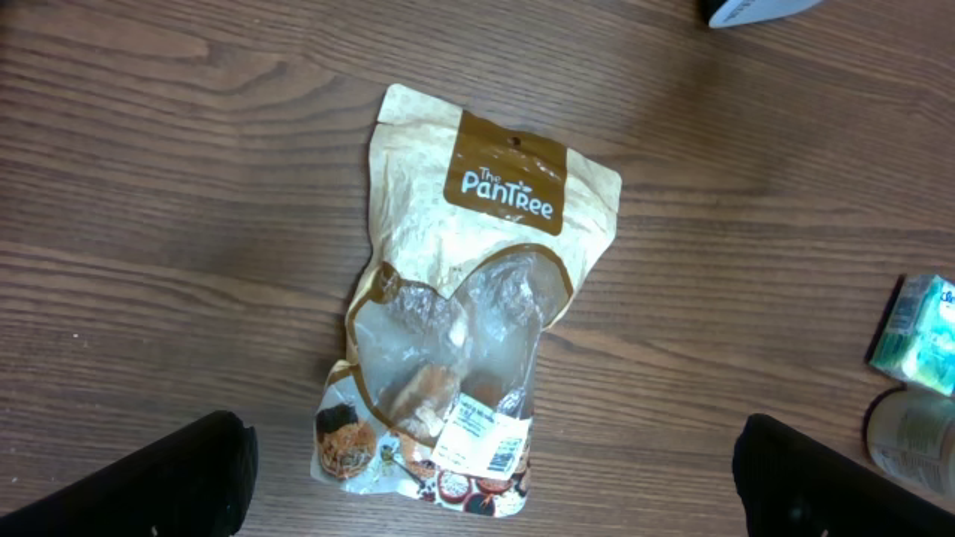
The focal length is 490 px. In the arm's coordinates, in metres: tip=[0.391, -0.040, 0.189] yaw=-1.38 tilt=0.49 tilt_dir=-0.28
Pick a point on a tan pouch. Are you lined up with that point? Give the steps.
Tan pouch: pixel (493, 208)
Spot straight below the gripper: (401, 323)
Error right in the picture ≈ 0.047 m
Error up in the picture ≈ 0.062 m
Picture right, in the arm's axes = (cos(yaw), sin(yaw)) = (cos(-1.38), sin(-1.38)) = (0.190, -0.982)
Picture up, in the arm's axes = (-sin(yaw), cos(yaw)) = (0.982, 0.190)
Move = error right × picture right + error up × picture up = 0.047 × (0.190, -0.982) + 0.062 × (0.982, 0.190) = (0.070, -0.034) m
Target = tip + move = (0.391, -0.040) + (0.070, -0.034) = (0.461, -0.074) m
Length of the move = √(0.070² + (-0.034)²) = 0.078 m
Lined up (within 0.02 m)? 0.078 ≥ 0.02, so no
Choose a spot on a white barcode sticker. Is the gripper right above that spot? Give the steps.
White barcode sticker: pixel (482, 439)
Spot straight below the gripper: (401, 323)
Error right in the picture ≈ 0.044 m
Error up in the picture ≈ -0.063 m
Picture right, in the arm's axes = (cos(yaw), sin(yaw)) = (cos(-1.38), sin(-1.38)) = (0.190, -0.982)
Picture up, in the arm's axes = (-sin(yaw), cos(yaw)) = (0.982, 0.190)
Move = error right × picture right + error up × picture up = 0.044 × (0.190, -0.982) + (-0.063) × (0.982, 0.190) = (-0.054, -0.055) m
Target = tip + move = (0.391, -0.040) + (-0.054, -0.055) = (0.337, -0.095) m
Length of the move = √((-0.054)² + (-0.055)²) = 0.077 m
Lined up (within 0.02 m)? 0.077 ≥ 0.02, so no
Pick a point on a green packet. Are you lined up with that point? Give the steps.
Green packet: pixel (913, 357)
Spot straight below the gripper: (401, 323)
Error right in the picture ≈ 0.360 m
Error up in the picture ≈ -0.032 m
Picture right, in the arm's axes = (cos(yaw), sin(yaw)) = (cos(-1.38), sin(-1.38)) = (0.190, -0.982)
Picture up, in the arm's axes = (-sin(yaw), cos(yaw)) = (0.982, 0.190)
Move = error right × picture right + error up × picture up = 0.360 × (0.190, -0.982) + (-0.032) × (0.982, 0.190) = (0.037, -0.360) m
Target = tip + move = (0.391, -0.040) + (0.037, -0.360) = (0.428, -0.400) m
Length of the move = √(0.037² + (-0.360)²) = 0.362 m
Lined up (within 0.02 m)? 0.362 ≥ 0.02, so no
